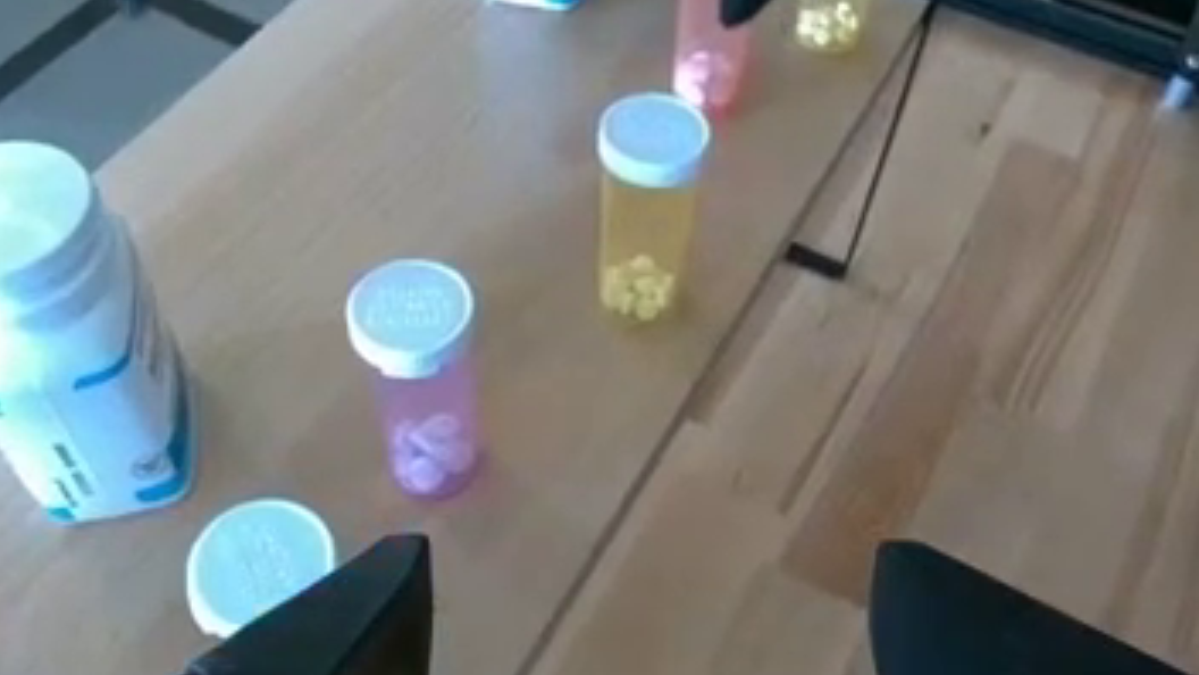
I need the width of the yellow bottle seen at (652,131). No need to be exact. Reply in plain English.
Just about 2 centimetres.

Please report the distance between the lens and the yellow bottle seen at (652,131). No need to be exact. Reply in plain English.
Its depth is about 27 centimetres.

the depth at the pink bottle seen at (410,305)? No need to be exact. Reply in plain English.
The pink bottle seen at (410,305) sits about 23 centimetres away.

